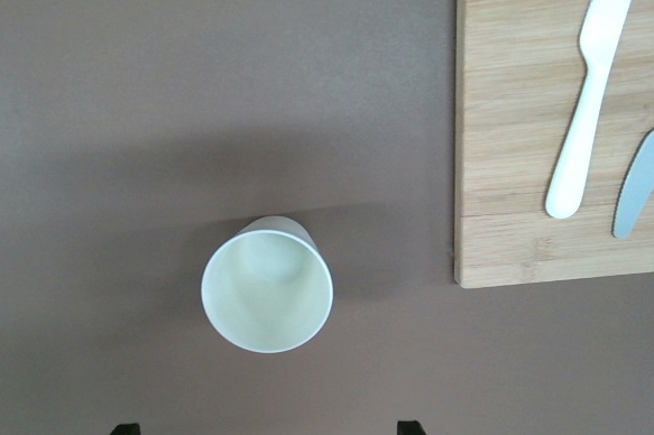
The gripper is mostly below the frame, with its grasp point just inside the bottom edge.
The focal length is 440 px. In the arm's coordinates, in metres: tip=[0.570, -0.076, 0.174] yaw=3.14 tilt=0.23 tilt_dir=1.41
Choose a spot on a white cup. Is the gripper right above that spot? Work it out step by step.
White cup: at (266, 290)
Going straight down, the gripper lands at: (288, 277)
Gap right in the image ~ -0.015 m
Gap up in the image ~ -0.008 m
Image right, in the arm's axes = (cos(yaw), sin(yaw)) = (cos(3.14), sin(3.14)) = (-1.000, 0.002)
Image up, in the arm's axes = (-sin(yaw), cos(yaw)) = (-0.002, -1.000)
Move = gap right * image right + gap up * image up = -0.015 * (-1.000, 0.002) + (-0.008) * (-0.002, -1.000) = (0.015, 0.008) m
Target = tip + move = (0.570, -0.076) + (0.015, 0.008) = (0.585, -0.068) m
Distance to move = sqrt(0.015**2 + 0.008**2) = 0.017 m
Lined up (within 0.02 m)? 0.017 < 0.02, so yes
